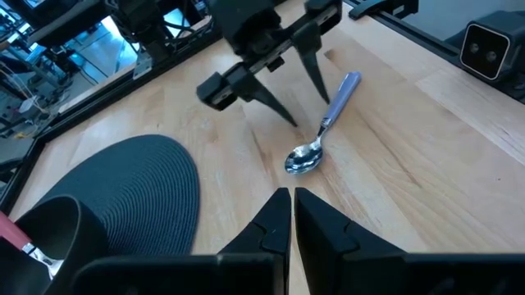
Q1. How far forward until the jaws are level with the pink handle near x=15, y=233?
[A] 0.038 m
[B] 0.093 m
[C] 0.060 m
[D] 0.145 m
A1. [D] 0.145 m

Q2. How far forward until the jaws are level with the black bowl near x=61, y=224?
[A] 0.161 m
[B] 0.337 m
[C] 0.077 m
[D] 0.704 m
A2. [A] 0.161 m

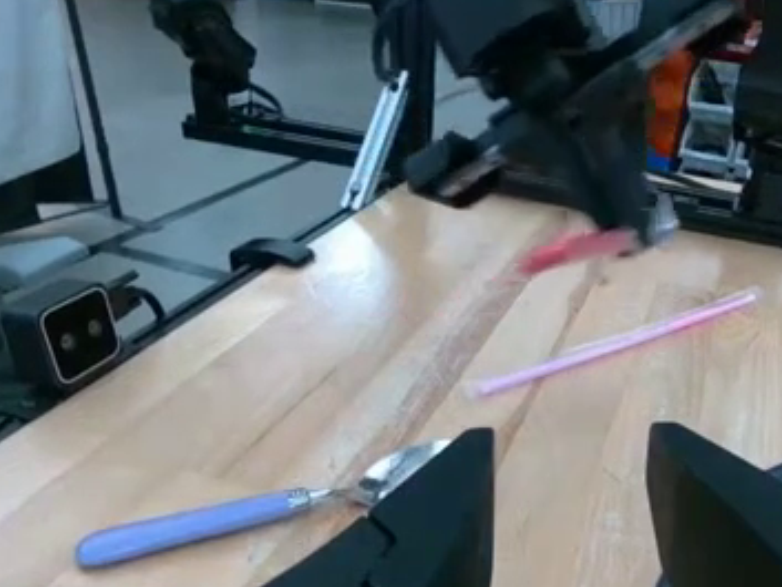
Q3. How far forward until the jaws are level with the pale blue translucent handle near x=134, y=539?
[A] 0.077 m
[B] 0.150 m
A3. [B] 0.150 m

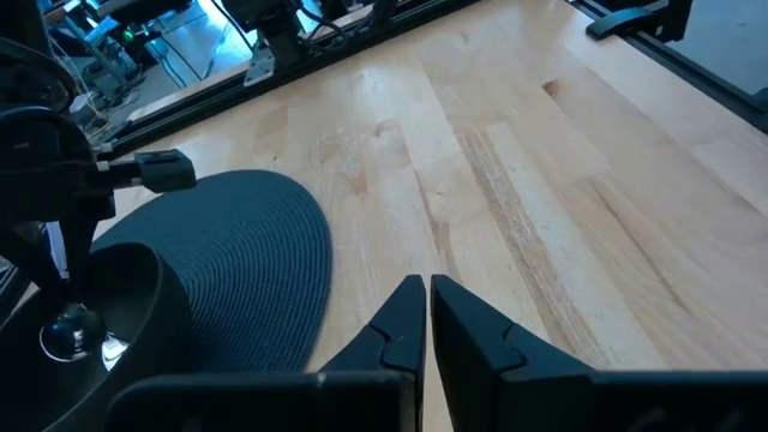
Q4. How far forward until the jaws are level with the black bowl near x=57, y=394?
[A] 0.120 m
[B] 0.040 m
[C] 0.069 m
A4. [A] 0.120 m

